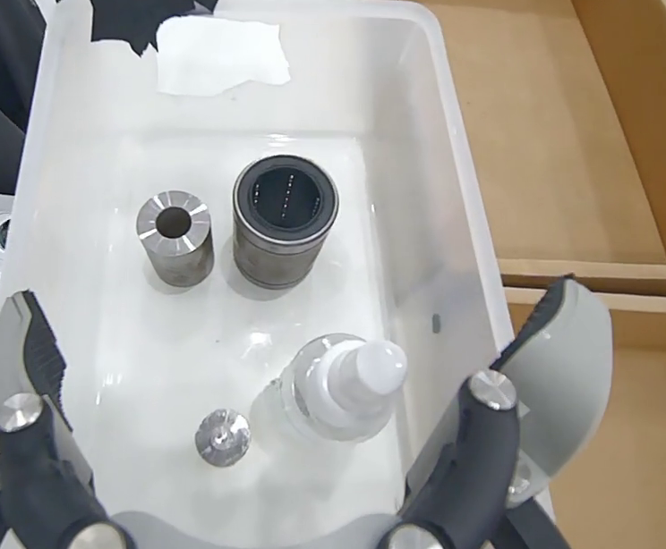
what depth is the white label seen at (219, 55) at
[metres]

Roughly 0.234 m

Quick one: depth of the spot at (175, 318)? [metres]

Roughly 0.245 m

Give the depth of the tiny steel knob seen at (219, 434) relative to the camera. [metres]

Roughly 0.184 m

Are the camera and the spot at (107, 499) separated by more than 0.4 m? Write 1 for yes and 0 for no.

0

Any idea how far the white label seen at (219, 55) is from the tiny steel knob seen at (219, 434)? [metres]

Roughly 0.203 m

